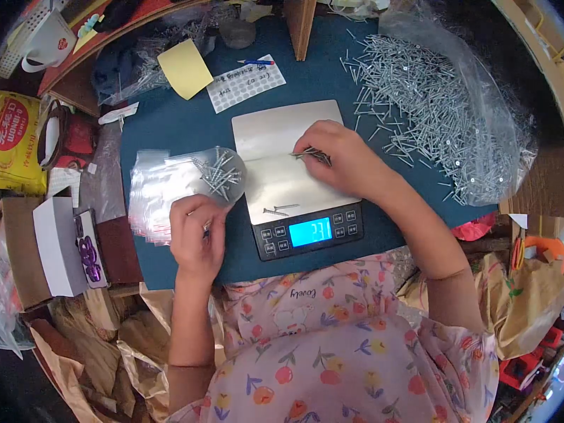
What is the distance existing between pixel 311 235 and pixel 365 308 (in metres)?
0.150

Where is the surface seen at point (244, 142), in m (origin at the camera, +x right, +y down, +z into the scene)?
(-0.054, -0.097, 0.293)

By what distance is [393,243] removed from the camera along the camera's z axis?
1.077 ft

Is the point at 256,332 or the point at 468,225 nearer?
the point at 256,332

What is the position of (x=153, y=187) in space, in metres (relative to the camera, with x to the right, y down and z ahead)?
(-0.216, -0.039, 0.317)

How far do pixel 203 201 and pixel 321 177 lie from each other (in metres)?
0.145

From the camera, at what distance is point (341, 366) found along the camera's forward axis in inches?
7.53

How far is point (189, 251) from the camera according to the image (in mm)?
203

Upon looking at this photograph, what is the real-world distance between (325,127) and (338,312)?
10.36 inches

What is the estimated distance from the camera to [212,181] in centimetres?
25.0

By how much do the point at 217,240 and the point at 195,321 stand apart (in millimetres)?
127

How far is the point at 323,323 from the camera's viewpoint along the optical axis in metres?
0.286

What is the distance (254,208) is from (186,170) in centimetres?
13.5

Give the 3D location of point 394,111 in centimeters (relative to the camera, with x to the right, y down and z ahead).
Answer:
(20.1, -17.9, 32.1)

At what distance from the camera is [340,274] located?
353 mm

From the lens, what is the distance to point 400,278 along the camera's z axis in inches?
32.46

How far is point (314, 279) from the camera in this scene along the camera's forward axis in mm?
349

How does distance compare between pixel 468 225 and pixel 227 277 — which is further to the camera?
pixel 468 225

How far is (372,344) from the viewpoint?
0.206 meters

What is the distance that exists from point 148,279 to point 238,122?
0.302 metres
